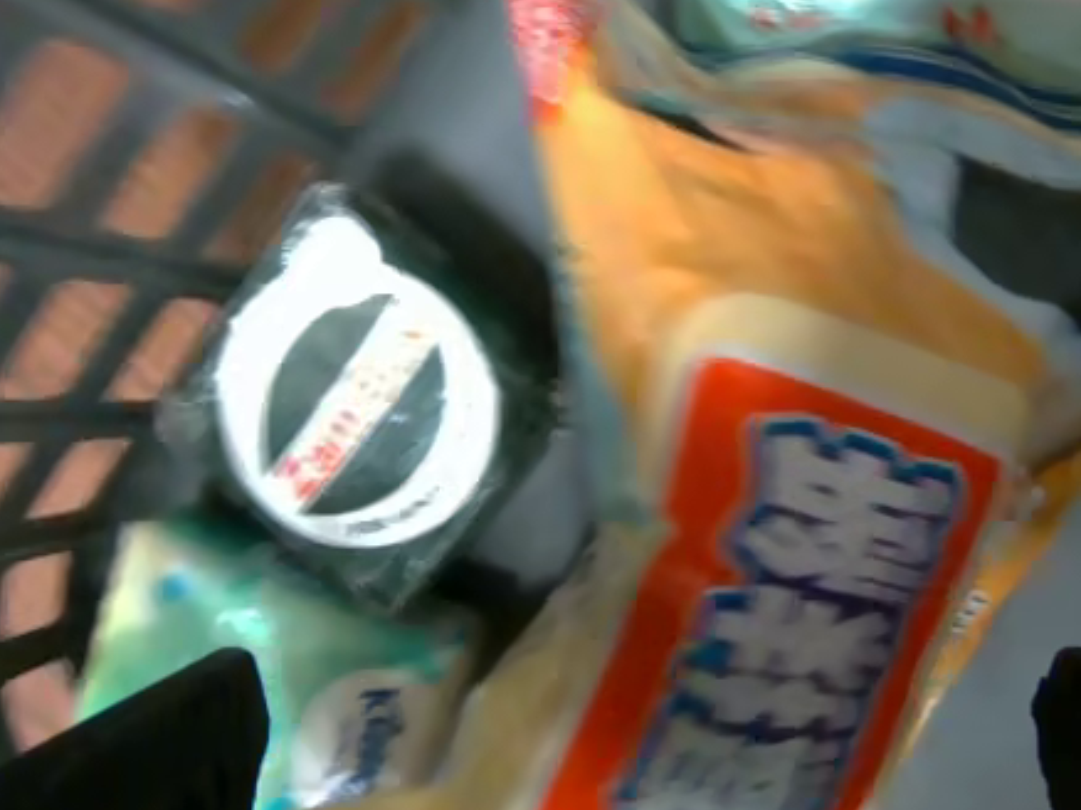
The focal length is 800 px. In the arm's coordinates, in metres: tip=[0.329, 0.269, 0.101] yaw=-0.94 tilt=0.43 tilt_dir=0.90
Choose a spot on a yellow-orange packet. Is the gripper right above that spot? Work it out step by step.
Yellow-orange packet: pixel (835, 490)
Going straight down, the gripper lands at: (633, 697)
Error right in the image ≈ 0.022 m
Error up in the image ≈ 0.026 m
Image right, in the arm's axes = (cos(yaw), sin(yaw)) = (cos(-0.94), sin(-0.94)) = (0.590, -0.808)
Image up, in the arm's axes = (-sin(yaw), cos(yaw)) = (0.808, 0.590)
Move = error right × image right + error up × image up = 0.022 × (0.590, -0.808) + 0.026 × (0.808, 0.590) = (0.034, -0.002) m
New position = tip + move = (0.329, 0.269) + (0.034, -0.002) = (0.363, 0.267) m
Length of the move = √(0.034² + (-0.002)²) = 0.034 m
Lined up (within 0.02 m)? 0.034 ≥ 0.02, so no
